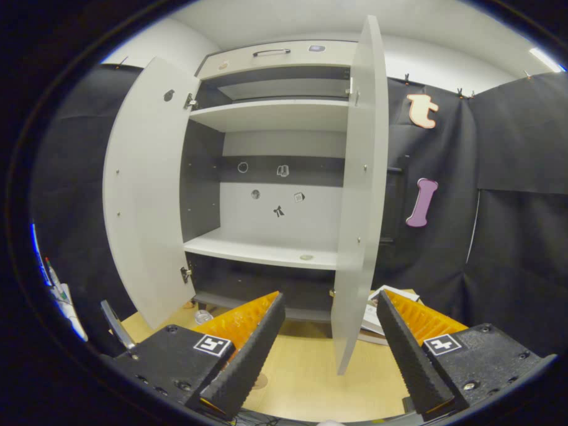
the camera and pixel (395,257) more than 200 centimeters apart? no
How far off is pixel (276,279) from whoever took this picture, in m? ~0.790 meters
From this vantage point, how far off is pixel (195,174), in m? ~0.618 meters
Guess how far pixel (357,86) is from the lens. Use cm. ~28.1 centimeters
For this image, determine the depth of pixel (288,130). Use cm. ~67.9 centimeters
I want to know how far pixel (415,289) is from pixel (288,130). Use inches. ~45.9 inches
